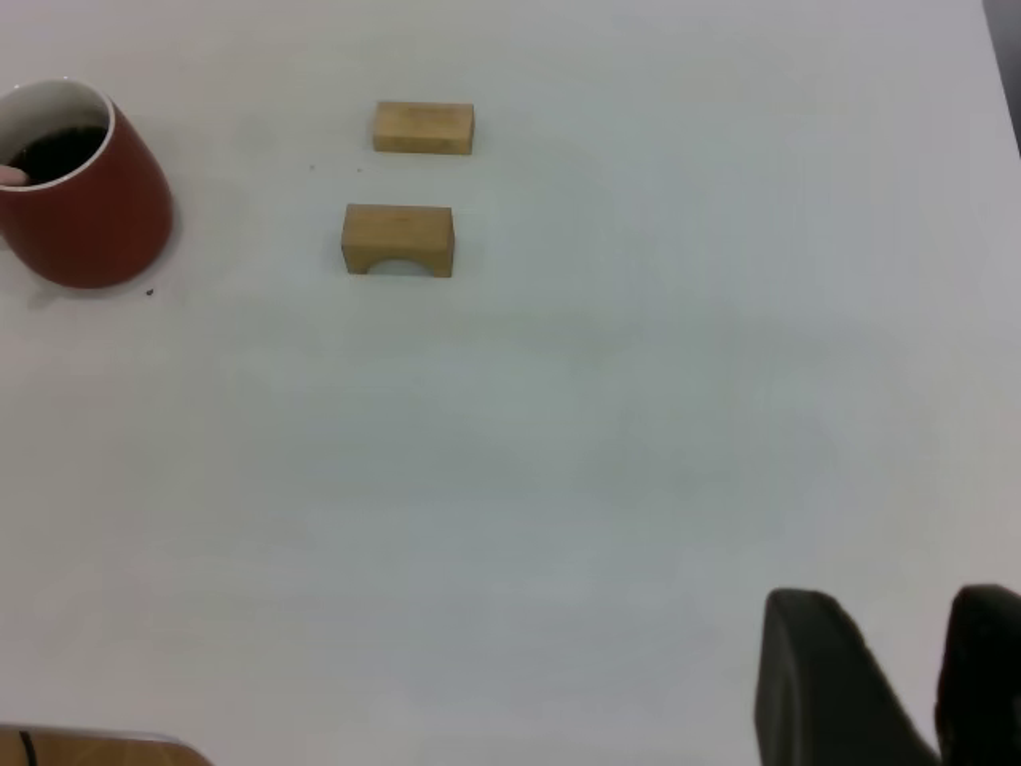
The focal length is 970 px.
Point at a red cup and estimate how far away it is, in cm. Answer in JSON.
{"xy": [90, 227], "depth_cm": 52.3}
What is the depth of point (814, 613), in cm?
11.5
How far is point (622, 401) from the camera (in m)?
0.529
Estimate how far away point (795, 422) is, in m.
0.523
